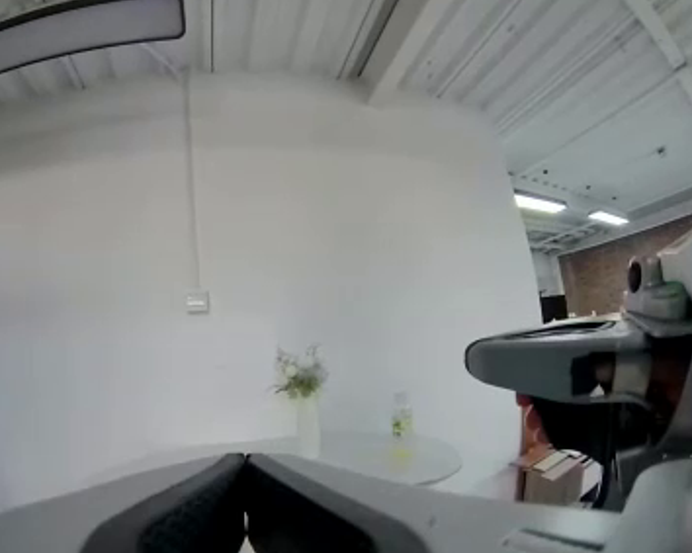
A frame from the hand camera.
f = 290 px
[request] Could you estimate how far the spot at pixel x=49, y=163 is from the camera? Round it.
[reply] About 89cm.
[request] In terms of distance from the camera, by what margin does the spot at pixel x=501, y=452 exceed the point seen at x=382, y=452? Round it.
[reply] About 58cm.
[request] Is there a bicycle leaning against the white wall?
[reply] No, there is no bicycle against the wall.
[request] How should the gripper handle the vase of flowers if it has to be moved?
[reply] Grip the vase gently around its body and keep it upright so it doesn't tip or spill.
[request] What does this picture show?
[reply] It shows a gripper in front of a white wall, with a vase of flowers and a clear bottle on a round surface, robotic-looking equipment on the right, and a ribbed white ceiling above.
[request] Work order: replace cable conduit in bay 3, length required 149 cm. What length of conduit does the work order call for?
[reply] The work order calls for 149 cm of conduit.
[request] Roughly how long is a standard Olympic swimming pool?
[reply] A standard Olympic swimming pool is 50 metres long.
